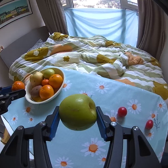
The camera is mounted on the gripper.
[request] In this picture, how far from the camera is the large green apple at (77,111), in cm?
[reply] 8.4
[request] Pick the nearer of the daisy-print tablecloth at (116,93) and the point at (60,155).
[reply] point at (60,155)
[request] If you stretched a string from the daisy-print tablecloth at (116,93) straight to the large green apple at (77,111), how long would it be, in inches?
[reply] 9.2
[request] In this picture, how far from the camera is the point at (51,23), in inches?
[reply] 43.7
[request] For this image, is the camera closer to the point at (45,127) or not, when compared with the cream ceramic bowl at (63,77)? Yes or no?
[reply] yes
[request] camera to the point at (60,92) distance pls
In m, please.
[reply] 0.306
